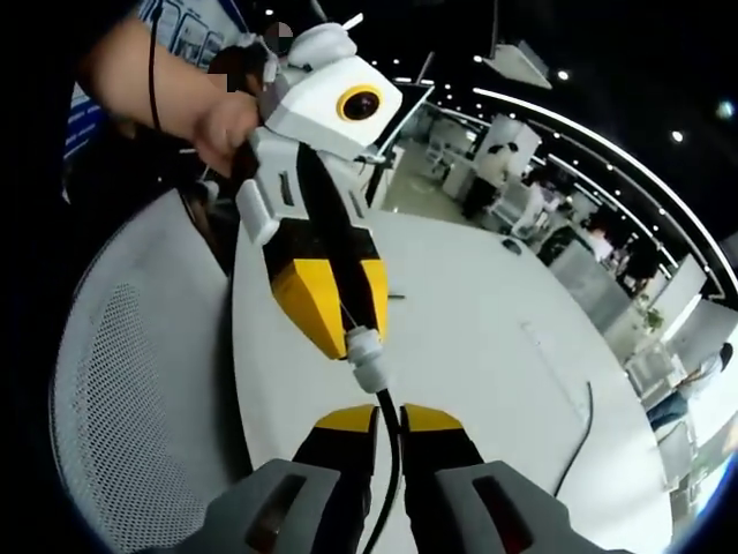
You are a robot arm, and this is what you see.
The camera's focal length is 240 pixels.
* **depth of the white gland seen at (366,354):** 10.4 cm.
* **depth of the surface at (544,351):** 47.1 cm.
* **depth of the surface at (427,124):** 444.0 cm.
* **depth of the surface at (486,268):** 65.8 cm.
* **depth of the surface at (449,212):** 325.0 cm.
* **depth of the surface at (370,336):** 10.8 cm.
